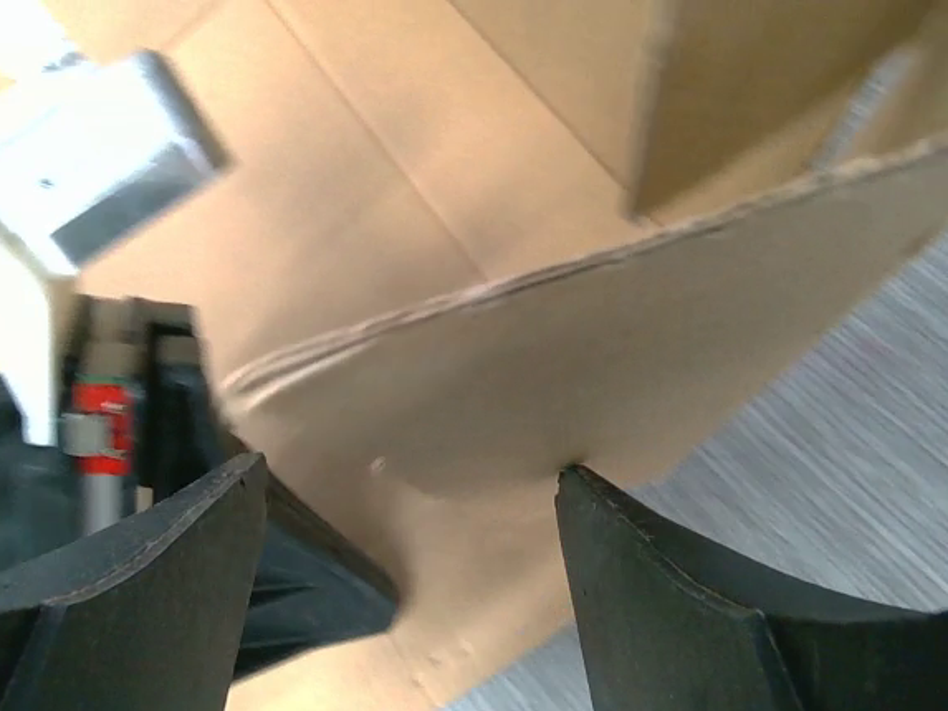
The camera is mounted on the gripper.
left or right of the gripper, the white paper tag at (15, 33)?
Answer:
Left
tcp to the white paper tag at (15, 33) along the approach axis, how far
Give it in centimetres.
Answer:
6.8 centimetres
